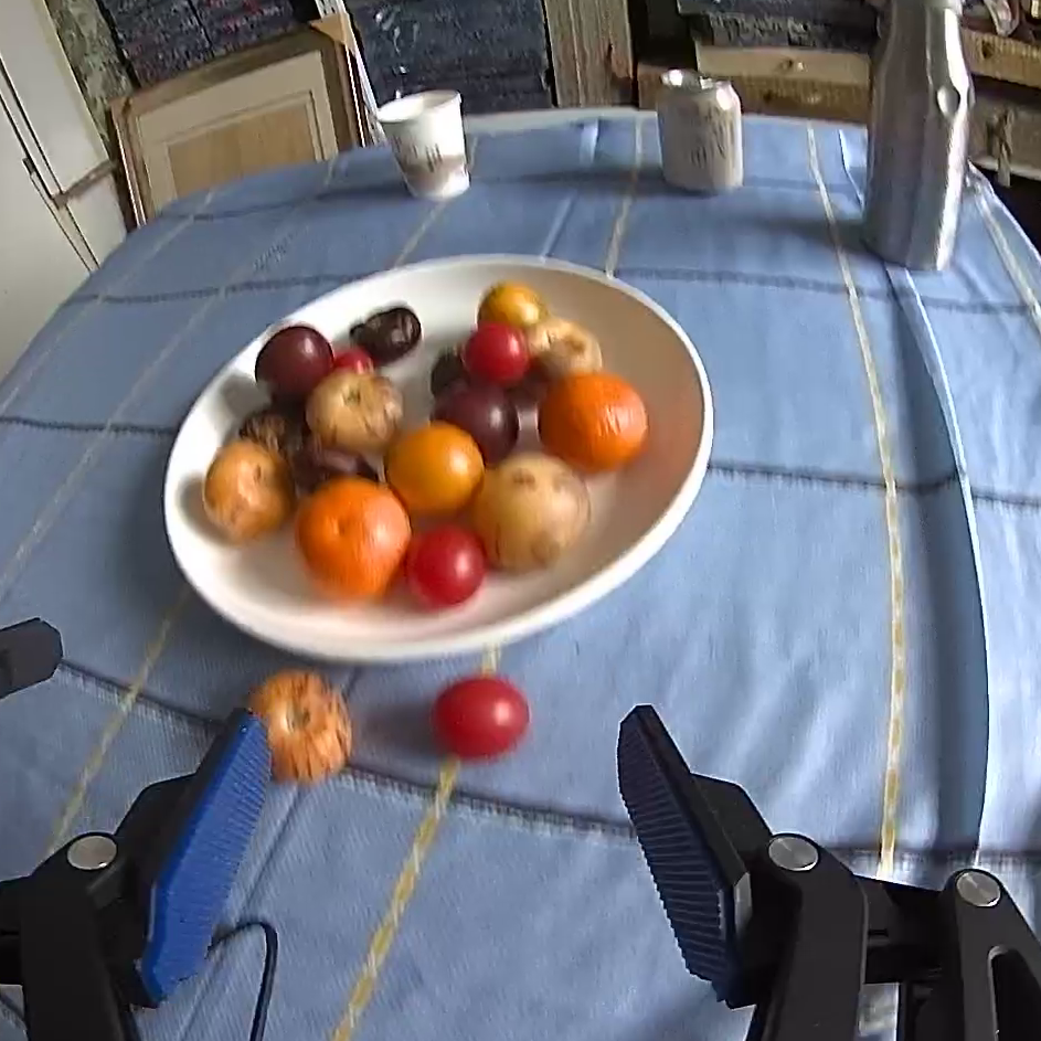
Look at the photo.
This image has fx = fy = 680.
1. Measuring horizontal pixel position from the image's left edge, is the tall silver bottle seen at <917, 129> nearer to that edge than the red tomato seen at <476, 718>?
no
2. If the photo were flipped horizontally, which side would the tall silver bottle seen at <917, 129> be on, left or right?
left
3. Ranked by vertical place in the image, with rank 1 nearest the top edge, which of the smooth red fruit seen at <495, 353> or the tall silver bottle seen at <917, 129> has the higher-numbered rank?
the smooth red fruit
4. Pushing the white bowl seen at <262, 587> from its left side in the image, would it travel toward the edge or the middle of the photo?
the middle
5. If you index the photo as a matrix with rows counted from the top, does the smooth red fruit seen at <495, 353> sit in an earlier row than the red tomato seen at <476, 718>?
yes
